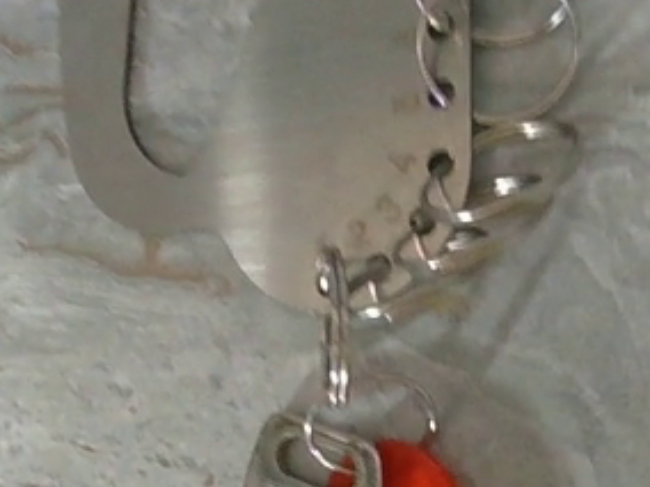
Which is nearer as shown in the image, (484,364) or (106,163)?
(484,364)

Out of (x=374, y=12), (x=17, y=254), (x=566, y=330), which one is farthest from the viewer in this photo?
(x=17, y=254)

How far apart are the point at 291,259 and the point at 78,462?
0.05 meters

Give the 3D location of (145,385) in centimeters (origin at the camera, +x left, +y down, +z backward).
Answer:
(3.0, 2.4, -14.9)

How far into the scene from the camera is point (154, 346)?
0.491ft

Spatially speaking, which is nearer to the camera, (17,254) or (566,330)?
(566,330)

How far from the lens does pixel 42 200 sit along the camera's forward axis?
0.17 m

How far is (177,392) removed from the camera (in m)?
0.15

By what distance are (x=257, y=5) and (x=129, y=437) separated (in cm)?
7.6

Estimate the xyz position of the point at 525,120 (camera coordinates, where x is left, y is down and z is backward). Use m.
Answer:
(-0.028, -0.017, -0.127)

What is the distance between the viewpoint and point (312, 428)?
0.435ft

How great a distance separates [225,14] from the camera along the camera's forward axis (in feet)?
0.50

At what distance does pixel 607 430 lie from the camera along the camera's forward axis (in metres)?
0.12

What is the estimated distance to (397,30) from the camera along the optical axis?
0.14m

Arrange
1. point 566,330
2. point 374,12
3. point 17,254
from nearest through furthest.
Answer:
1. point 566,330
2. point 374,12
3. point 17,254

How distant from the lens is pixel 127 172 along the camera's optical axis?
15.8 centimetres

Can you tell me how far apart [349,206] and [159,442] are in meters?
0.05

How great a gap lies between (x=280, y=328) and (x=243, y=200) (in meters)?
0.02

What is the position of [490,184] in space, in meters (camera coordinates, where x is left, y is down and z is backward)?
(-0.024, -0.008, -0.128)

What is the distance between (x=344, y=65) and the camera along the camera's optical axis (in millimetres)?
142

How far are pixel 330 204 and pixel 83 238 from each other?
0.162ft

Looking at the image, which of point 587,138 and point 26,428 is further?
point 26,428

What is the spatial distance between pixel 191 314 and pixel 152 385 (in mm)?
14
